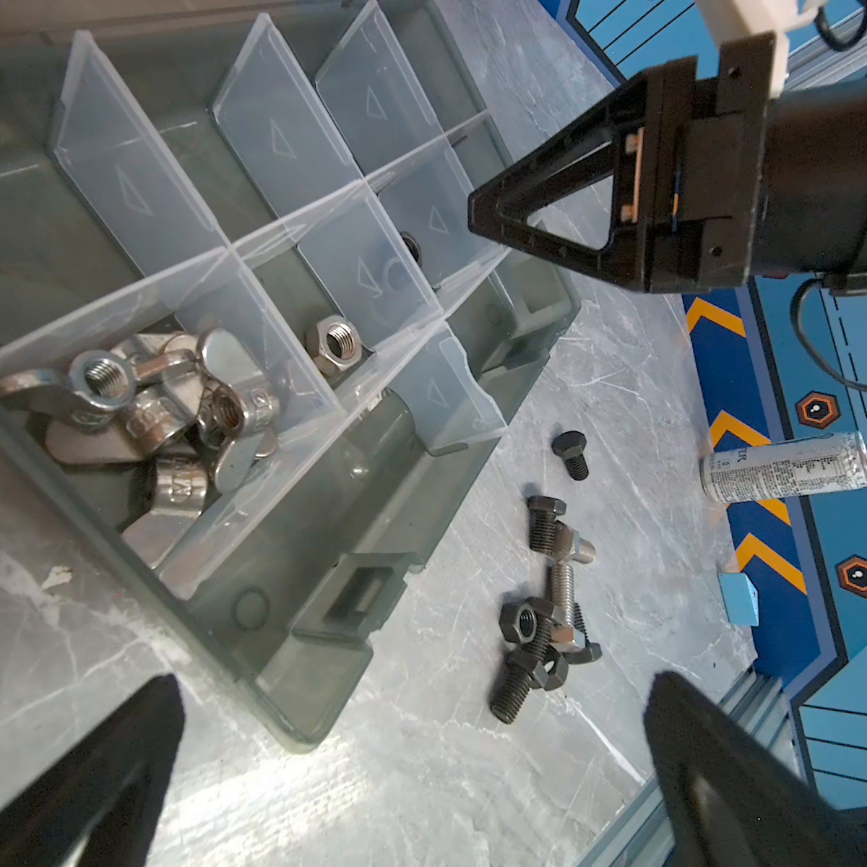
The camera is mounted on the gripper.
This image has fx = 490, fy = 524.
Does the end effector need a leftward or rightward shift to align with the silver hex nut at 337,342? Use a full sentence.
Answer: In this image, the silver hex nut at 337,342 sits on the gripper's left.
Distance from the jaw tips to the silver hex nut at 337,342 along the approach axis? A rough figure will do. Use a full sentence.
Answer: The forward distance from the fingertips along the gripper's axis to the silver hex nut at 337,342 is 17 centimetres.
